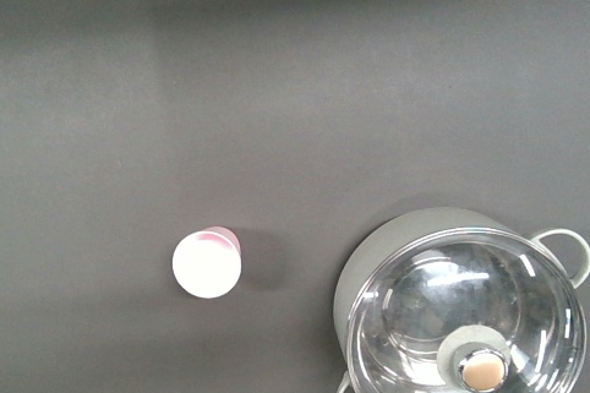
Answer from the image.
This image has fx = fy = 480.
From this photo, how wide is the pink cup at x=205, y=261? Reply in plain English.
Width-wise, the pink cup at x=205, y=261 comes in at 7.8 cm.
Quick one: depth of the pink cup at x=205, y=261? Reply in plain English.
The distance from the camera to the pink cup at x=205, y=261 is 52.7 cm.
